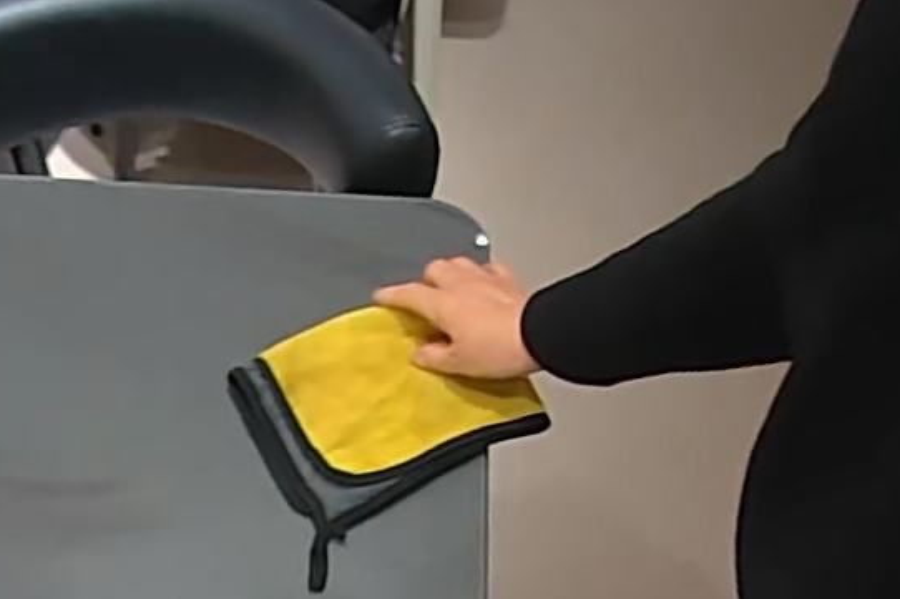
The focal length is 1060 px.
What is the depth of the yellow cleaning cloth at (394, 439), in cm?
70.7
